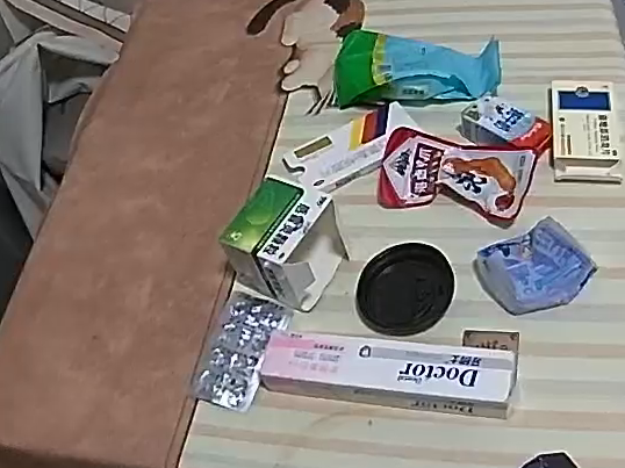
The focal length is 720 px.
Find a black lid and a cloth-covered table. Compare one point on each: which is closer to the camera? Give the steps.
Black lid: pixel (406, 289), depth ≈ 61.8 cm
Cloth-covered table: pixel (603, 429), depth ≈ 48.6 cm
Comparison: 48.6 < 61.8
Answer: cloth-covered table
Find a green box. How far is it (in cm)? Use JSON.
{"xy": [278, 240], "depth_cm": 60.2}
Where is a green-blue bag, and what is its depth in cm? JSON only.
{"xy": [411, 69], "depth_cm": 73.8}
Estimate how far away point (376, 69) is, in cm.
74.8
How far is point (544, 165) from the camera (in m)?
0.653
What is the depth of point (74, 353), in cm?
70.1
